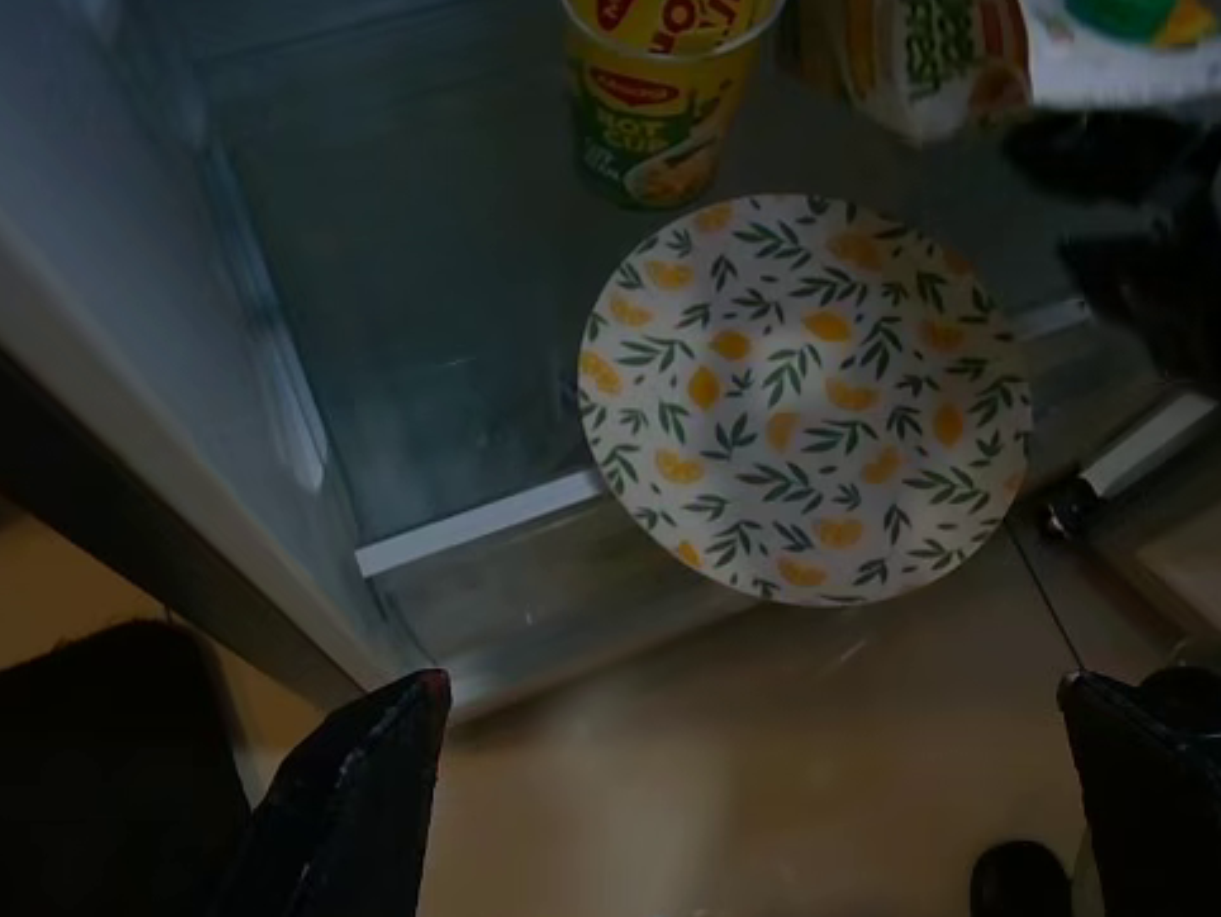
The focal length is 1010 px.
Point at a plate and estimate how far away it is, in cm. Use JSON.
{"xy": [806, 396], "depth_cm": 32.9}
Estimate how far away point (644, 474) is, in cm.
31.5
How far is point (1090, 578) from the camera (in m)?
0.617
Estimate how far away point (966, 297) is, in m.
0.342
